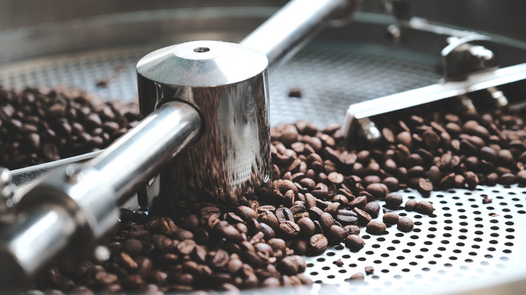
Camera-to-surface at (450,98) range, in cm? Round it.
61 centimetres.
How far does the camera sit from the surface at (246,122), in cm? Round it.
48 centimetres.
I want to know how far the stainless steel cylinder at (222,115) is from the camera. Measure in cm. Round it.
47 centimetres.
What is the distance between the camera and the surface at (80,121), in cm? Round it.
61 centimetres.
Depth to the surface at (239,108), please. Measure in cm. Round it.
47 centimetres.
